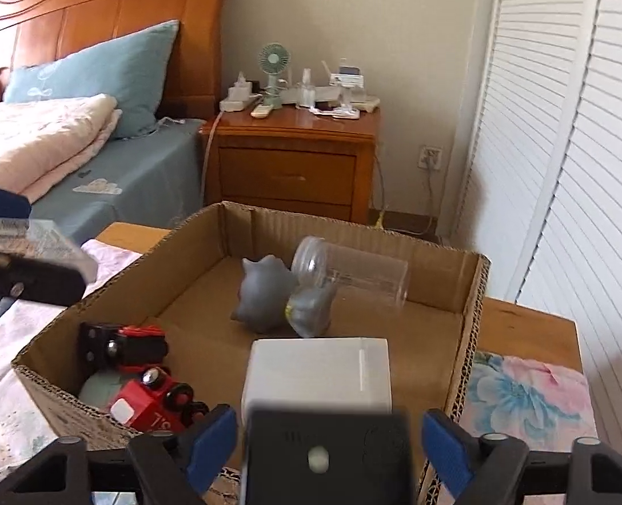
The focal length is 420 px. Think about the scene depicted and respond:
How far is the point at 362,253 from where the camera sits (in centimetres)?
33.8

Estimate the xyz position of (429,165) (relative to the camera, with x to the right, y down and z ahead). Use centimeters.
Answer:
(41.5, -31.8, 146.8)

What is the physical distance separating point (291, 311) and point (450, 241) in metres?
1.35

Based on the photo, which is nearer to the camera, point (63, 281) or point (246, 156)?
point (63, 281)

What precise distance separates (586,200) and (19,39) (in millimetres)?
1858

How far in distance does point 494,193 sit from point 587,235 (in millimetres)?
584

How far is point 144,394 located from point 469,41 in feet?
4.61

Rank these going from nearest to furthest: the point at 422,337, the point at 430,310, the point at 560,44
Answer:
1. the point at 422,337
2. the point at 430,310
3. the point at 560,44

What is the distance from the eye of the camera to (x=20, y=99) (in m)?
1.10

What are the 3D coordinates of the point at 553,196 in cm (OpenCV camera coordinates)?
(39.7, -10.5, 62.2)

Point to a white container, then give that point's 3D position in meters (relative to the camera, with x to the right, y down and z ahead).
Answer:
(321,383), at (0.005, 0.072, 0.228)

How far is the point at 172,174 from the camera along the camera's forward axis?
1.02m

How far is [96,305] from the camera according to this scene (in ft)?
0.91

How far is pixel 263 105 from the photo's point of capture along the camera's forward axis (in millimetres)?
1213

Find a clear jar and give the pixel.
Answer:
[357,270]

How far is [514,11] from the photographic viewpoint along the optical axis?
3.003 ft

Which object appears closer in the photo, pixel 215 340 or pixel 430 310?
pixel 215 340

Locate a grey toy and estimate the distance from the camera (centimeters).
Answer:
[262, 299], 30.9 centimeters

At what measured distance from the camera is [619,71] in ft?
1.35

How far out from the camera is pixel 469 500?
61mm
